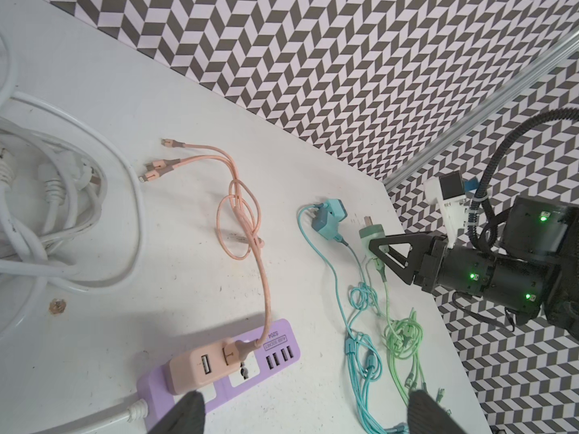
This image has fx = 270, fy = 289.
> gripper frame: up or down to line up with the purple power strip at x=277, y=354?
Move the gripper down.
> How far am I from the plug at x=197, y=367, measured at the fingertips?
I'd put it at 12.8 centimetres.
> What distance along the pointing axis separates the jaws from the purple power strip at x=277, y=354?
16.0 centimetres ahead.
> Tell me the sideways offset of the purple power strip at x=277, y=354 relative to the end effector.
I'd say 2.4 centimetres to the left.
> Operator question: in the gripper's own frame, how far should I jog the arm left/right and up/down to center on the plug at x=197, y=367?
Move the gripper 7.4 centimetres to the left and 6.9 centimetres down.
